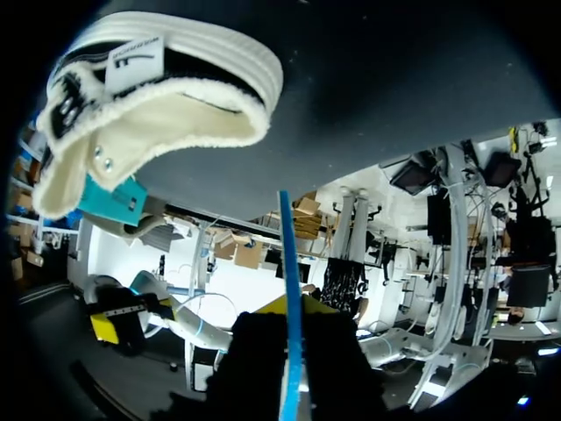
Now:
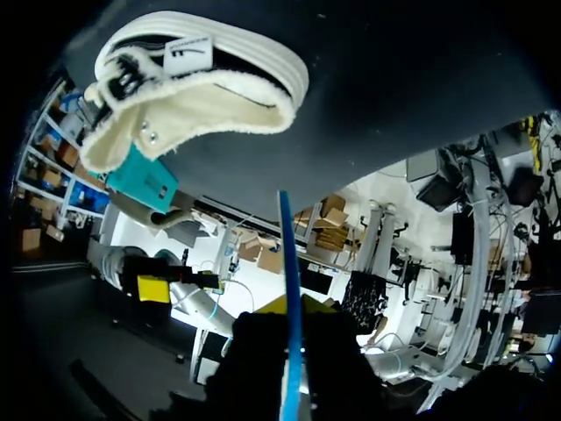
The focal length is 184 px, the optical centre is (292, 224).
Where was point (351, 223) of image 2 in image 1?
[323, 210]
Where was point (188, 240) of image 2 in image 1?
[164, 245]
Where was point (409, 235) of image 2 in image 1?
[383, 217]
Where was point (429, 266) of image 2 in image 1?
[406, 245]
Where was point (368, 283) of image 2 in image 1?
[346, 270]
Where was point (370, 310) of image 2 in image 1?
[350, 295]
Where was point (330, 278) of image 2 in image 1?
[307, 266]
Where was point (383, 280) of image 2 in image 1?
[361, 264]
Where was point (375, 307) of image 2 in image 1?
[355, 291]
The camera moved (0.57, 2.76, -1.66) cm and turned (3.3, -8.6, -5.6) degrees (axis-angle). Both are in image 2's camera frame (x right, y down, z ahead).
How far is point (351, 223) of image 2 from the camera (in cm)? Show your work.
Same point in image 1: (323, 210)
Lens distortion: small
Corrected for the turn = (323, 210) rotated by (-3.3, 8.6, 5.6) degrees = (353, 225)
Disparity in x = 353 − 351 = 2 px, too small to triangulate
Depth by eye ≈ 293.7 cm
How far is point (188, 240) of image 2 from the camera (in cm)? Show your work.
Same point in image 1: (164, 245)
Lens distortion: too large to triangulate
Depth by eye ≈ 288.0 cm
